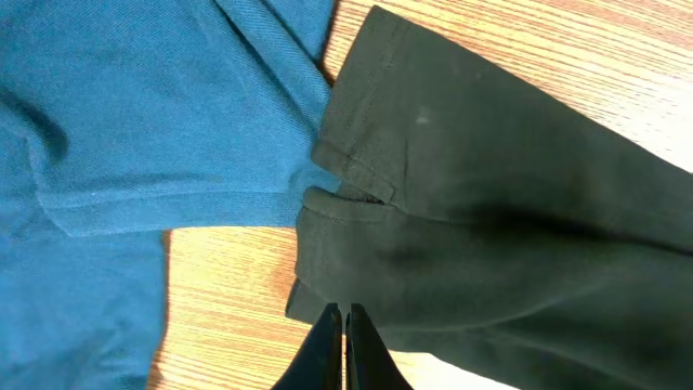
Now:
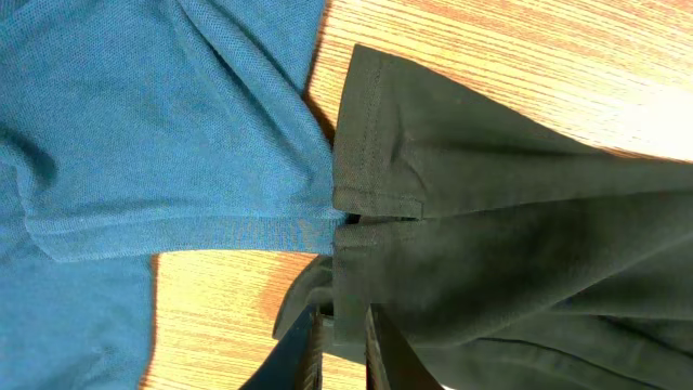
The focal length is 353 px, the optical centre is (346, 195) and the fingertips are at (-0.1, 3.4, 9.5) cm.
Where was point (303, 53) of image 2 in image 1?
[319, 21]
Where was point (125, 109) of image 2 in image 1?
[135, 80]
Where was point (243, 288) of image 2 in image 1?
[255, 266]
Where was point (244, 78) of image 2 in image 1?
[257, 46]
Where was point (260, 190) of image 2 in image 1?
[274, 164]
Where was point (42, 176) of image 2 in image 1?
[54, 148]
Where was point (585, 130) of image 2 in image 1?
[615, 105]
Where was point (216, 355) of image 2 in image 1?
[228, 333]
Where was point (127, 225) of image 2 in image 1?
[138, 200]
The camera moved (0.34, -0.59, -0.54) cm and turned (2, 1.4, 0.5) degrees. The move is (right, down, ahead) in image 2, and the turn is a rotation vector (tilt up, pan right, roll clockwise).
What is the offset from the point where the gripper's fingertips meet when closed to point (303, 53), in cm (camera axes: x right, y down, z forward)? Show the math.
In image 1: (319, 21)
Lens distortion: small
With the camera's turn undone = (319, 21) rotated by (-2, -1.4, -0.5) degrees = (309, 36)
Shift in y = 36 - 53 = -17 px
Pixels from centre = 36 - 195 = -159 px
Depth = (focal length * move down - pixels from centre * move ahead) / shift = (353 * (-0.59) - (-159) * (-0.54)) / (-17) = (-208.27 - 85.86) / (-17) = -294.13 / (-17) = 17.3 cm
Right of the camera = (x - centre x) * depth / focal length = (303 - 346) * 17.3 / 353 = -2.1 cm
Down from the camera = (y - centre y) * depth / focal length = (53 - 195) * 17.3 / 353 = -7.0 cm
From the fingertips = (right, down, depth) - fingertips = (-2.1, -7.0, 17.3) - (-0.1, 3.4, 9.5) = (-2.0, -10.4, 7.8) cm
Would the fingertips close on that exact spot? no
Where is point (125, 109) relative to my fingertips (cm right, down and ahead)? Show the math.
In image 1: (135, 80)
Lens distortion: small
With the camera's turn undone = (135, 80) rotated by (-2, -1.4, -0.5) degrees = (125, 94)
Shift in y = 94 - 109 = -15 px
Pixels from centre = 94 - 195 = -101 px
Depth = (focal length * move down - pixels from centre * move ahead) / shift = (353 * (-0.59) - (-101) * (-0.54)) / (-15) = (-208.27 - 54.54) / (-15) = -262.81 / (-15) = 17.5 cm
Right of the camera ≈ -11.2 cm
Down from the camera ≈ -4.3 cm
From the fingertips = (right, down, depth) - fingertips = (-11.2, -4.3, 17.5) - (-0.1, 3.4, 9.5) = (-11.1, -7.7, 8.0) cm
Would the fingertips close on that exact spot? no
